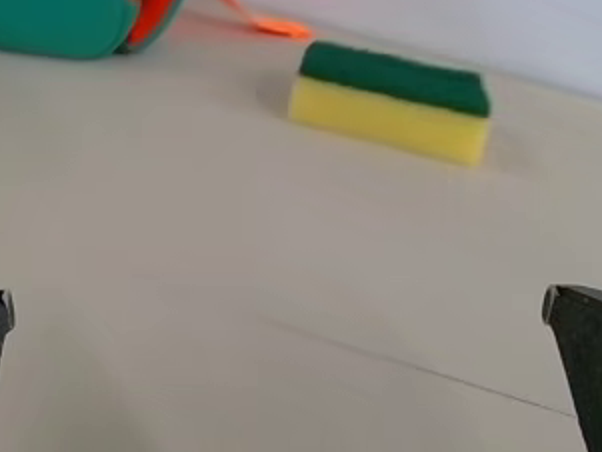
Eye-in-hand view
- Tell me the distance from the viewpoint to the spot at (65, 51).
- 16.4 inches
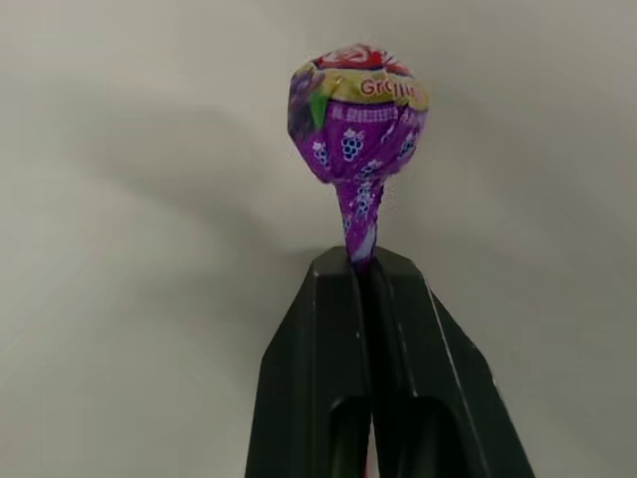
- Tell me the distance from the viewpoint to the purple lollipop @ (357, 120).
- 3.1 inches
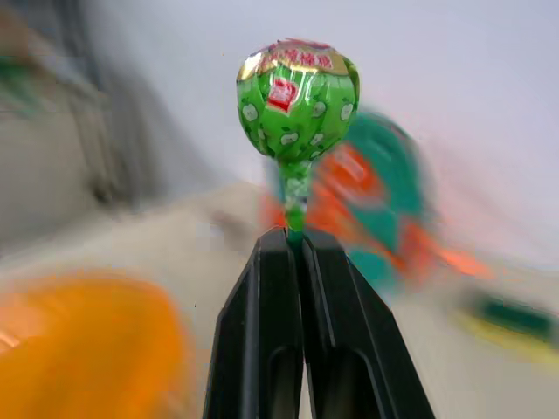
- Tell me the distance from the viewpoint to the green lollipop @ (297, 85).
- 3.4 inches
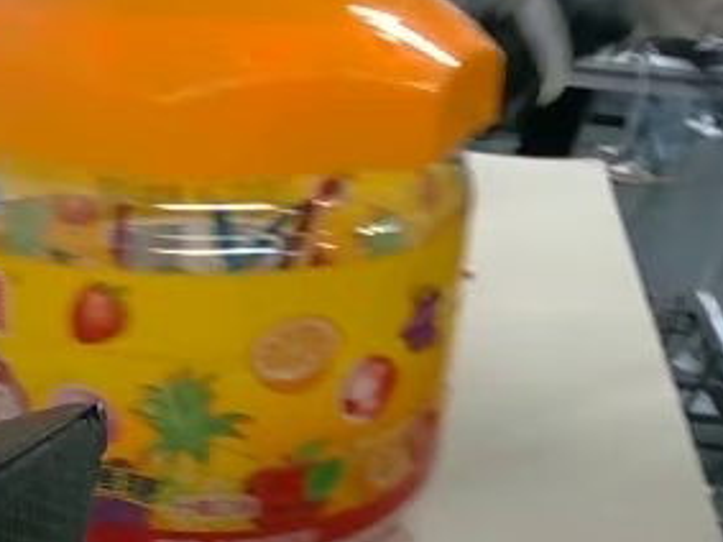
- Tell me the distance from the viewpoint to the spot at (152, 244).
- 7.9 inches
